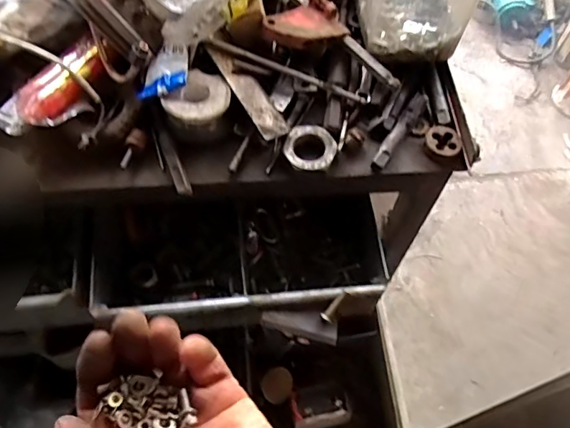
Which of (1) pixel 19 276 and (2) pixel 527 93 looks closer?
(1) pixel 19 276

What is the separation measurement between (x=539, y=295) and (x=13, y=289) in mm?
1238

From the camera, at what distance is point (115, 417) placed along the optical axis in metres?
0.26

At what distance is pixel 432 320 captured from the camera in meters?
1.29

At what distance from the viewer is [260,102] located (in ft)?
1.26

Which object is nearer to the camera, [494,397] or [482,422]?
[482,422]

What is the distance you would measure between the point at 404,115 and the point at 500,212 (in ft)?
3.86

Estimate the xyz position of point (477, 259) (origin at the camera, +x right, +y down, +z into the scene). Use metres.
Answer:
(0.538, 0.127, 1.376)

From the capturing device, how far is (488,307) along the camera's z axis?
131.0 cm

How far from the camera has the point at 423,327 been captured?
128.3 cm

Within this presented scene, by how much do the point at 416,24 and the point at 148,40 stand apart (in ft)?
0.71

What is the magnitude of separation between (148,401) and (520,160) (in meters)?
1.53

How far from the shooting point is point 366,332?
51.7cm

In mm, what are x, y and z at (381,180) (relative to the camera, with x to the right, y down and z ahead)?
(77, -27, 392)

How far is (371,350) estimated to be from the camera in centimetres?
54.0

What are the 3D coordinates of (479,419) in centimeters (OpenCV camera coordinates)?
(25.2, 26.7, 64.1)

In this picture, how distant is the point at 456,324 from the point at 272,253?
97.8 cm

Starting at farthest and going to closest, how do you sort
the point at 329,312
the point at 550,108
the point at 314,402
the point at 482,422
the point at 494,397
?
the point at 550,108
the point at 494,397
the point at 482,422
the point at 314,402
the point at 329,312

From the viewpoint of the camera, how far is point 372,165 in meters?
0.38

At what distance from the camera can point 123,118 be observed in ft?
1.24

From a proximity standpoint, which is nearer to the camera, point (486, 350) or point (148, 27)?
point (148, 27)

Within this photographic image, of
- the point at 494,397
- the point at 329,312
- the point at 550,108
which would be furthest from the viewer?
the point at 550,108

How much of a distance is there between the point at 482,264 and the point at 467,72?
0.71 metres
